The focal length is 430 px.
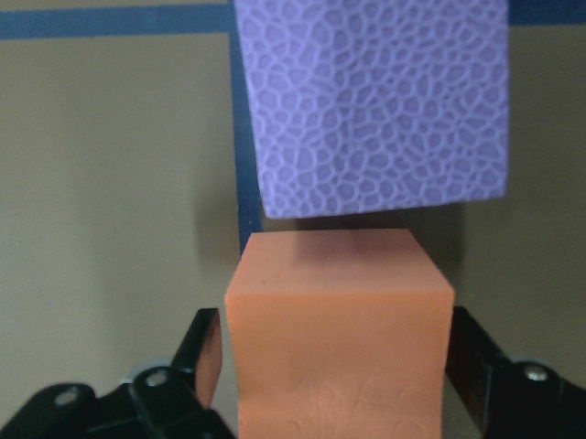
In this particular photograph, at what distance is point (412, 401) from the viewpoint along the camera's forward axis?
0.392 feet

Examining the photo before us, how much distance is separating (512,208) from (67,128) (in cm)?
17.6

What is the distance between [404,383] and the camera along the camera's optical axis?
0.12 metres

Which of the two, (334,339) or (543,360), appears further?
(543,360)

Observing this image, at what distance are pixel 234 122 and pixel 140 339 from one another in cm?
10.5

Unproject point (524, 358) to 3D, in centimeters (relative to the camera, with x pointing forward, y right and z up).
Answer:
(17.5, 9.2, -5.8)

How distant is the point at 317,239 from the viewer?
0.15 m

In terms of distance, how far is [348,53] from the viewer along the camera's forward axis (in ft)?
0.31

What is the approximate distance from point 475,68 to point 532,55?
0.08 m

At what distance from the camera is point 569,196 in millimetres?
163

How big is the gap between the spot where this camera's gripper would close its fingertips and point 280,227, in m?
0.04

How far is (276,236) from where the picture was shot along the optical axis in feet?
0.53

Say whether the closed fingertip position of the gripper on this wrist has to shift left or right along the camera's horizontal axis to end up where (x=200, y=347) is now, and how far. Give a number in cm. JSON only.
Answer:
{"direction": "left", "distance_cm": 4.0}

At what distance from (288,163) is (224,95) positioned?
0.238ft

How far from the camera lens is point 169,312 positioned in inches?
7.28

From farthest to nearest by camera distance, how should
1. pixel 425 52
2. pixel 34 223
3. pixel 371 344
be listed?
pixel 34 223
pixel 371 344
pixel 425 52

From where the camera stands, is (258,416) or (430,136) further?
(258,416)

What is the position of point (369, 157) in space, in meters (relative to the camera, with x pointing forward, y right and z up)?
(0.100, 0.016, 0.014)

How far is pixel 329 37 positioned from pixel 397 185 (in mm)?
37

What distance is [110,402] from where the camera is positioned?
0.335 ft

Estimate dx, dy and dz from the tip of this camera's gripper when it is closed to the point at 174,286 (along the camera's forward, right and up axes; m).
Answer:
(0.022, -0.065, 0.010)

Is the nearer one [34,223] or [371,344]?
[371,344]

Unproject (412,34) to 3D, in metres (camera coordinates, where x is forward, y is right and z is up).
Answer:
(0.092, 0.024, 0.040)

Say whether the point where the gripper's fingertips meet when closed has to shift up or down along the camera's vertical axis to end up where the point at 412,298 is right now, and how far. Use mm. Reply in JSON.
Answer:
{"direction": "up", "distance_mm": 18}

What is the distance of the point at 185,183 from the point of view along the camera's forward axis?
17.0 cm

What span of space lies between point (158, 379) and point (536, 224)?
0.14 meters

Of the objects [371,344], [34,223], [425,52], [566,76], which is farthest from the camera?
[34,223]
